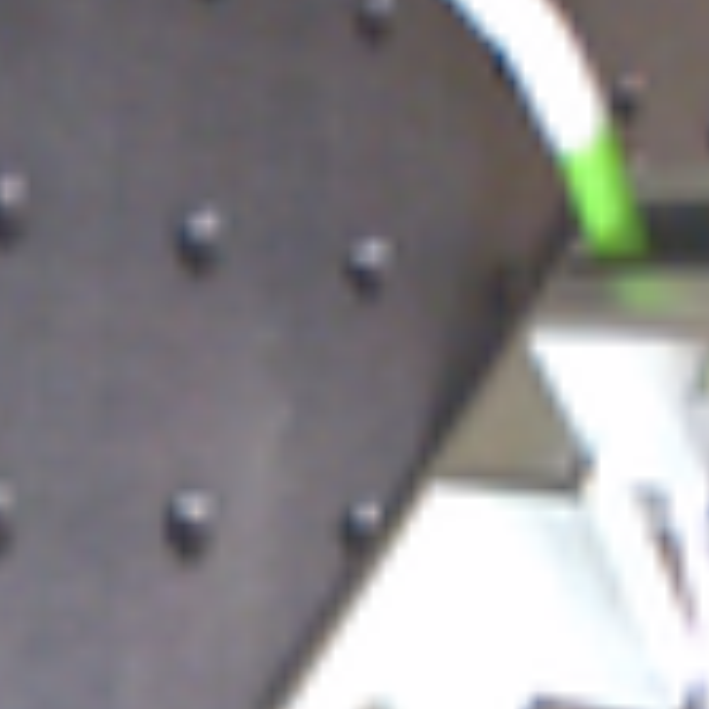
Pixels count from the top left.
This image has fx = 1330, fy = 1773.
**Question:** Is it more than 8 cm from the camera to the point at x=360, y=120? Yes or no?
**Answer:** yes

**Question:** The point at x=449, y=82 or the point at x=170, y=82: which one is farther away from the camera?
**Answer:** the point at x=449, y=82

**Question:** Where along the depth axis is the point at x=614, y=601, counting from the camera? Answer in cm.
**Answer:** 16.2 cm

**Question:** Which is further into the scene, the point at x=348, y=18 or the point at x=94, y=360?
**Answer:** the point at x=348, y=18

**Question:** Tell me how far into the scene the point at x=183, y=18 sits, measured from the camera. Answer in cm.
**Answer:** 15.5 cm

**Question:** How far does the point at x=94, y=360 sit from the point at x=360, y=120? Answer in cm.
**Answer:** 4.5 cm

